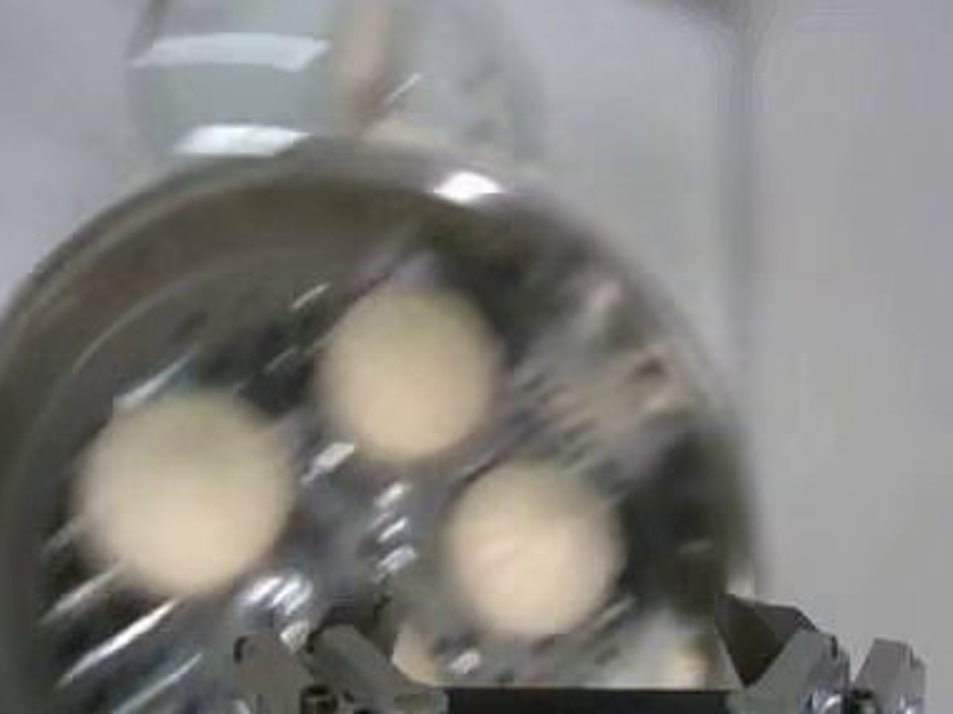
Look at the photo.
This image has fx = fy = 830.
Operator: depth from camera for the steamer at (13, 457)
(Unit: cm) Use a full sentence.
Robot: The z-distance from the camera to the steamer at (13, 457) is 29.9 cm.
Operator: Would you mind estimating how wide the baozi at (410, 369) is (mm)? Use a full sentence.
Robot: Side to side, the width of the baozi at (410, 369) is about 78 mm.
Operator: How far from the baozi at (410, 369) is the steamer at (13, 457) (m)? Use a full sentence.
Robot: The steamer at (13, 457) and the baozi at (410, 369) sit about 0.153 m from each other.
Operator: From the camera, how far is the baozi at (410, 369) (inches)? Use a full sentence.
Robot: Seen from the camera, the baozi at (410, 369) lies at a depth of 14.2 in.
